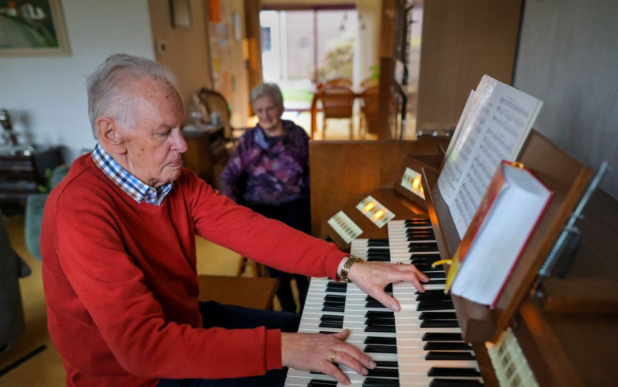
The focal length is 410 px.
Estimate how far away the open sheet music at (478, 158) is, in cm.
98.5
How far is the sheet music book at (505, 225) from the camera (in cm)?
68.2
